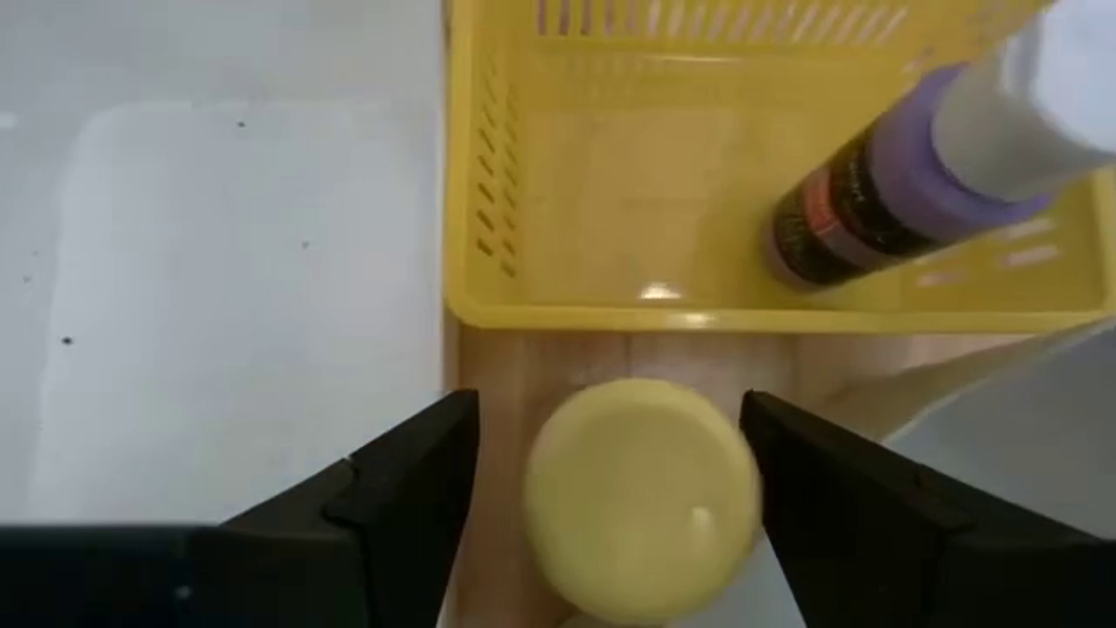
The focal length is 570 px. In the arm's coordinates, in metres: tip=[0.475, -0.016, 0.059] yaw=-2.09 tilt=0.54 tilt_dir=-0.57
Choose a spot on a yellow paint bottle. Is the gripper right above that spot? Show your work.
Yellow paint bottle: at (642, 498)
Going straight down, the gripper lands at: (612, 413)
Offset right in the image ≈ -0.002 m
Offset up in the image ≈ -0.010 m
Image right, in the arm's axes = (cos(yaw), sin(yaw)) = (cos(-2.09), sin(-2.09)) = (-0.496, -0.868)
Image up, in the arm's axes = (-sin(yaw), cos(yaw)) = (0.868, -0.496)
Move = offset right · image right + offset up · image up = -0.002 · (-0.496, -0.868) + (-0.010) · (0.868, -0.496) = (-0.008, 0.007) m
New position = tip + move = (0.475, -0.016) + (-0.008, 0.007) = (0.467, -0.009) m
Distance to move = √((-0.008)² + 0.007²) = 0.011 m
Lined up (within 0.02 m)? 0.011 < 0.02, so yes
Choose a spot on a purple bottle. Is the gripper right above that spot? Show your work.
Purple bottle: at (907, 175)
Going straight down, the gripper lands at: (612, 413)
Offset right in the image ≈ 0.057 m
Offset up in the image ≈ 0.047 m
Image right, in the arm's axes = (cos(yaw), sin(yaw)) = (cos(-2.09), sin(-2.09)) = (-0.496, -0.868)
Image up, in the arm's axes = (-sin(yaw), cos(yaw)) = (0.868, -0.496)
Move = offset right · image right + offset up · image up = 0.057 · (-0.496, -0.868) + 0.047 · (0.868, -0.496) = (0.013, -0.073) m
New position = tip + move = (0.475, -0.016) + (0.013, -0.073) = (0.488, -0.089) m
Distance to move = √(0.013² + (-0.073)²) = 0.074 m
Lined up (within 0.02 m)? 0.074 ≥ 0.02, so no
